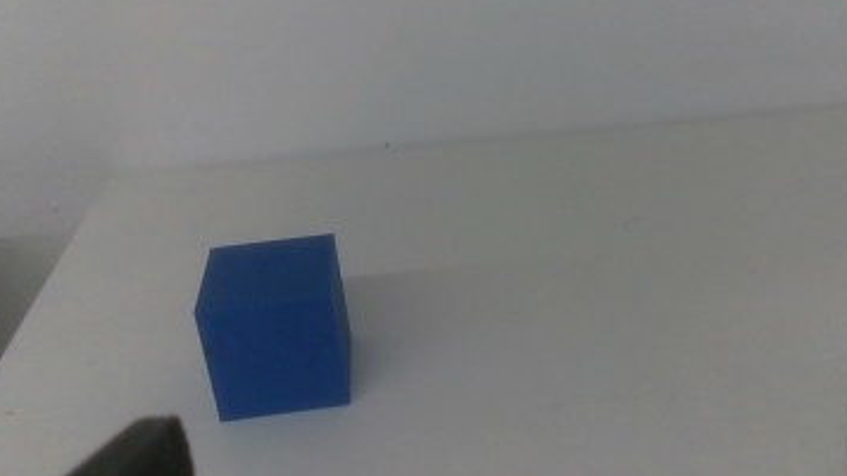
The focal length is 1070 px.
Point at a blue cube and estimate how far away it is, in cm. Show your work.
Pixel: (270, 312)
Edges: (261, 244), (285, 413)
Size in pixels = √((285 − 261)² + (413 − 244)²) = 171 px
Real size ≈ 6.8 cm
Depth = focal length × real size / size in pixels = 1070 × 6.8 / 171 = 42.5 cm
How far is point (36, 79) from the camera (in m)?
0.618
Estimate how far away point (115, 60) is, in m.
0.614
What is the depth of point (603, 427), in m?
0.399
